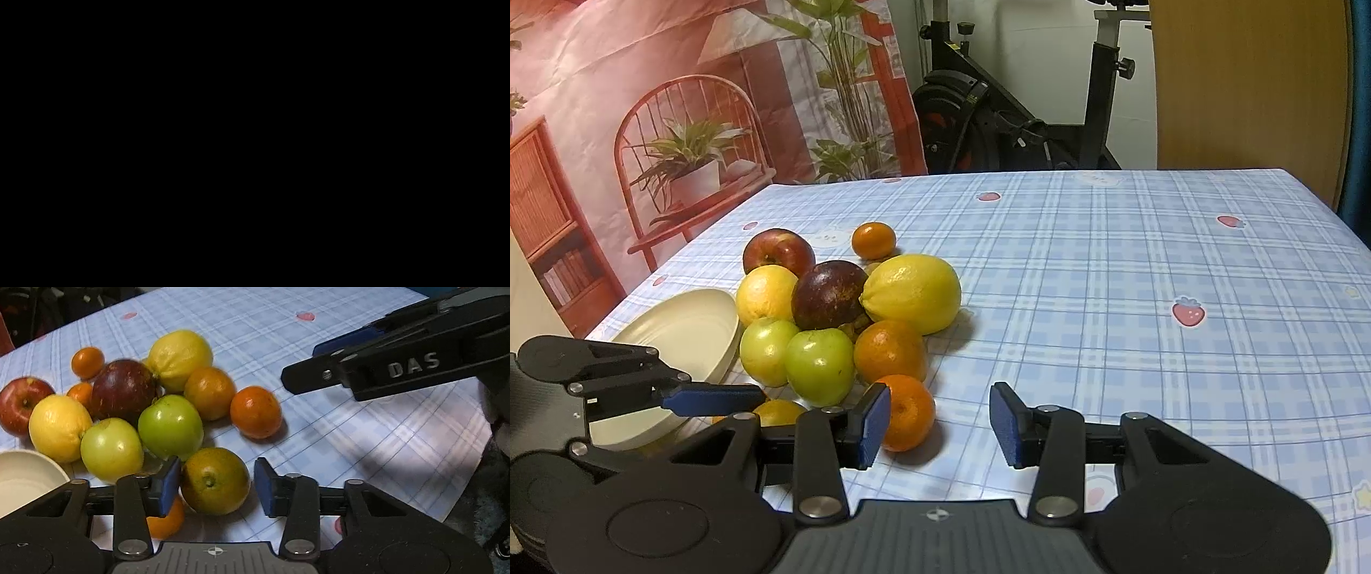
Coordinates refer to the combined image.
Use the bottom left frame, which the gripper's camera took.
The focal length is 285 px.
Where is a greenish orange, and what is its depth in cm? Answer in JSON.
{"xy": [215, 481], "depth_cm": 13.6}
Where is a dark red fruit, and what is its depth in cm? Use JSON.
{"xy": [125, 388], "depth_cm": 21.1}
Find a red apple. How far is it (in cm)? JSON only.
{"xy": [22, 399], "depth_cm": 22.0}
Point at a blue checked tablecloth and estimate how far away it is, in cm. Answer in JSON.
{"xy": [297, 321], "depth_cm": 34.9}
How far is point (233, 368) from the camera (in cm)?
29.1
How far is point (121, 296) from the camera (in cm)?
105.2
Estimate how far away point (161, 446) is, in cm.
19.0
